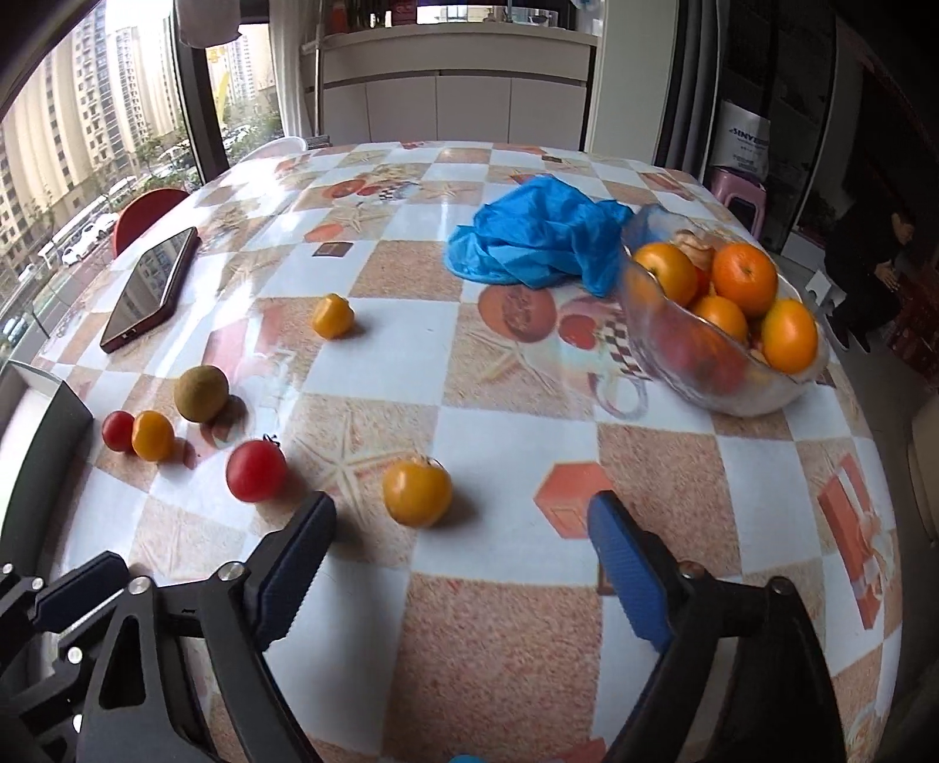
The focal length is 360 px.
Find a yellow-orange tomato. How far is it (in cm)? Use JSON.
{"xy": [415, 486], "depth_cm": 10.2}
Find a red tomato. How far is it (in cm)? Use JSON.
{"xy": [256, 472], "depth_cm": 10.6}
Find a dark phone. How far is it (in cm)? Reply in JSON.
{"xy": [164, 276], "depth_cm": 20.7}
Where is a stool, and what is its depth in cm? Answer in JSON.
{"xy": [728, 186], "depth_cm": 93.8}
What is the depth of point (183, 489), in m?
0.12
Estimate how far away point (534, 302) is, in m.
0.18
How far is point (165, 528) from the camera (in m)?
0.10
